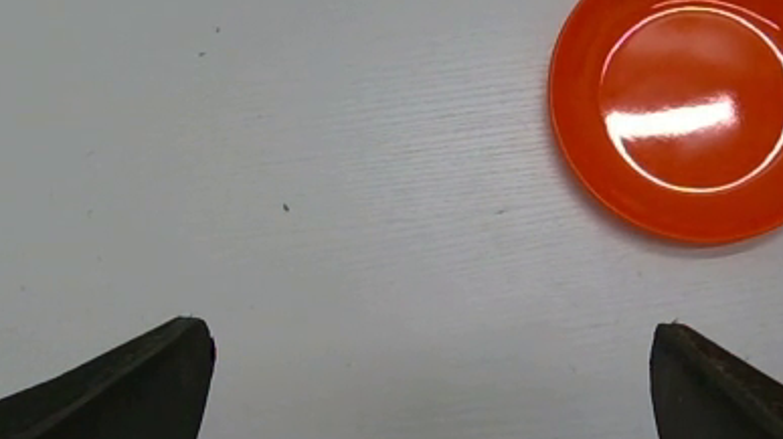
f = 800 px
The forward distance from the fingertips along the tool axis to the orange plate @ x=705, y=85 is 0.236 m.
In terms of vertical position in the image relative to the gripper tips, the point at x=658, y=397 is further down.
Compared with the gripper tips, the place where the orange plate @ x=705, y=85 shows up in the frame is higher.
